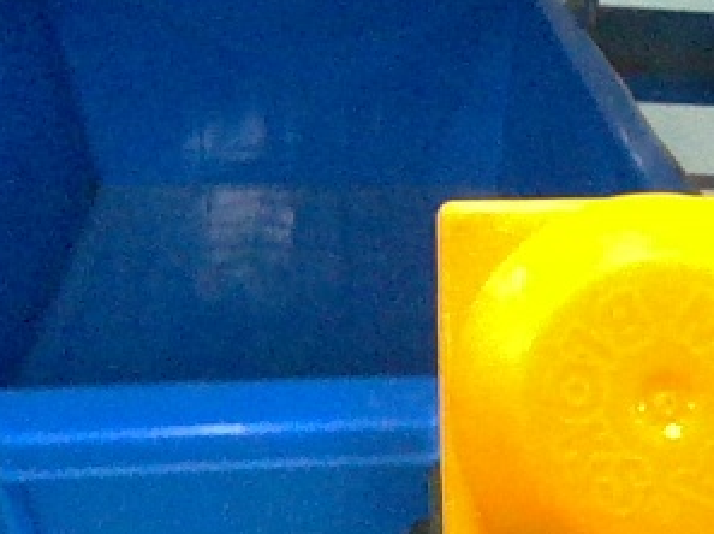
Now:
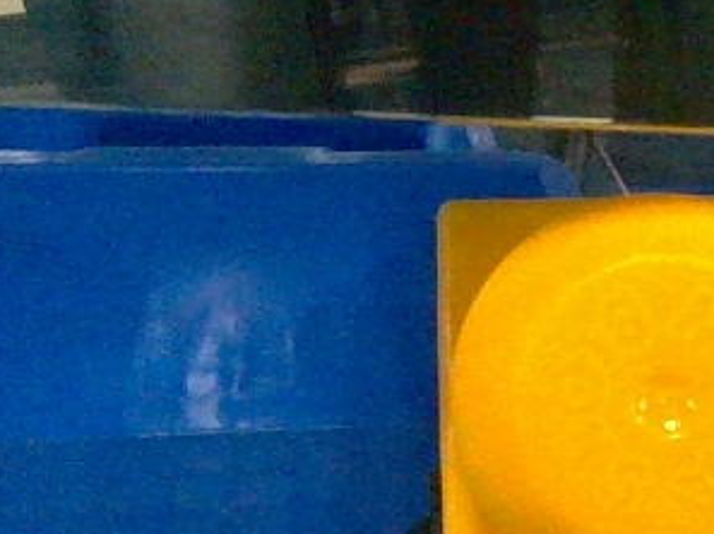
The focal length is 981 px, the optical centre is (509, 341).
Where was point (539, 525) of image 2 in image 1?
moved
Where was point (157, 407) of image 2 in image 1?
[243, 162]
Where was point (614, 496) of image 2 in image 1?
moved
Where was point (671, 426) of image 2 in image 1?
moved
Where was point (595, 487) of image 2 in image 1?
moved
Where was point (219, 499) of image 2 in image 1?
[289, 222]
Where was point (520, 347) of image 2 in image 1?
moved
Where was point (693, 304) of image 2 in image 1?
moved
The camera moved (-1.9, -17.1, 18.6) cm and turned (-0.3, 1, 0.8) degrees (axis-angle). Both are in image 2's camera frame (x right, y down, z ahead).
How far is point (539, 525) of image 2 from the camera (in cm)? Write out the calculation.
In image 1: it moved, so can't triangulate
Depth by eye: about 6.6 cm
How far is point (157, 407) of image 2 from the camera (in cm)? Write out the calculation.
In image 1: (243, 162)
Lens distortion: small
Corrected for the turn = (243, 162) rotated by (0.3, -1, -0.8) degrees = (222, 160)
Parallax in y = 160 - 407 = -247 px
Pixels from centre = 160 - 341 = -181 px
Depth = (focal length * move down - pixels from centre * move ahead) / parallax = (981 * (-17.1) - (-181) * 18.6) / (-247) = (-16775.1 - (-3366.6)) / (-247) = -13408.5 / (-247) = 54.3 cm
